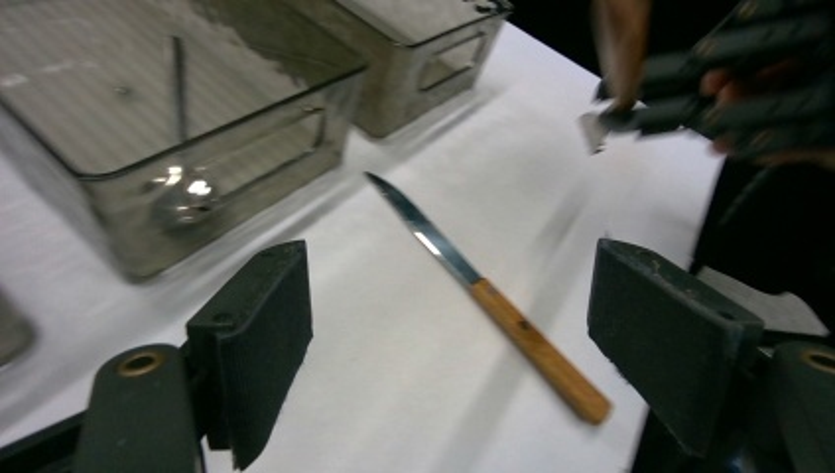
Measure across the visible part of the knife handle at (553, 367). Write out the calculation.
True span ≈ 9.6 cm
Edges: (475, 285), (603, 419)
Span in pixels = √((603 - 475)² + (419 - 285)²) = 185 px
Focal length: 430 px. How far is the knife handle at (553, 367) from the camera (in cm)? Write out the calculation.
Distance from the camera = focal length · true span / span in pixels = 430 · 9.6 / 185 = 22.3 cm
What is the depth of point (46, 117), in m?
0.249
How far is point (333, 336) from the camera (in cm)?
22.0
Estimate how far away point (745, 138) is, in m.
0.191
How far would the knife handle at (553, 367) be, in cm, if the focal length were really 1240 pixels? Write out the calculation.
Distance from the camera = focal length · true span / span in pixels = 1240 · 9.6 / 185 = 64.3 cm
